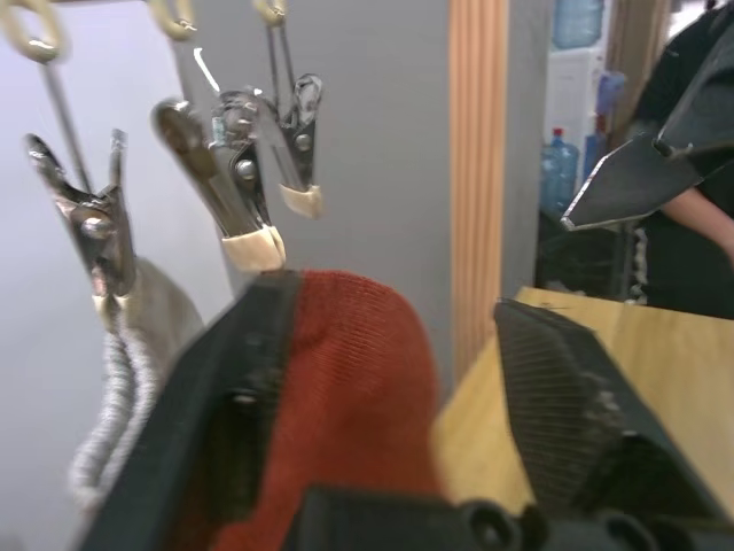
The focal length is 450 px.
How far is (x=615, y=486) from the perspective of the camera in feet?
0.208

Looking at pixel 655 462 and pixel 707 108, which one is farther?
pixel 707 108

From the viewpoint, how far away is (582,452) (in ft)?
0.217

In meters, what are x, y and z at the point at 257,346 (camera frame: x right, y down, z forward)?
(-0.016, 0.010, 0.069)

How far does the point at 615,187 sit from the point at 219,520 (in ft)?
0.473

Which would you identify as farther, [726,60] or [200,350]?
[726,60]

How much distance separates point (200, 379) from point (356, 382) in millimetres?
60

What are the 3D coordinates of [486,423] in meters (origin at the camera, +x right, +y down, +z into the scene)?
(0.091, 0.107, 0.336)

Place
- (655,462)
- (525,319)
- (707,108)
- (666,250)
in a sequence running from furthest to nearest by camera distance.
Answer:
(666,250) > (707,108) > (525,319) > (655,462)

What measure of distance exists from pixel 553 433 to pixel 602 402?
1.2cm

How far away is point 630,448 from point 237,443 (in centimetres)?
5.4

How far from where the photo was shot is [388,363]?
123 mm

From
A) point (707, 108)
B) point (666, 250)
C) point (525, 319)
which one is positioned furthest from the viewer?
point (666, 250)

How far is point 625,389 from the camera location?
0.223ft

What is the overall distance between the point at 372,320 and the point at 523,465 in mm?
51

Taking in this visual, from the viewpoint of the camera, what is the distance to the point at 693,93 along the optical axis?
0.126 meters

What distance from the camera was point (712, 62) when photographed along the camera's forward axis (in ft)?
0.416

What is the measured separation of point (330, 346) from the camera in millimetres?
115

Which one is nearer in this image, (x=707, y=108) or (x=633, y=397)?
(x=633, y=397)

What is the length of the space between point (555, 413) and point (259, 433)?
4.7 cm

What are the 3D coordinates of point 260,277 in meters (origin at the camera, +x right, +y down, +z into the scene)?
(-0.023, -0.001, 0.101)

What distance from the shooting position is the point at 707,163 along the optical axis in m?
0.129

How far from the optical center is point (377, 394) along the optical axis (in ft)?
0.401
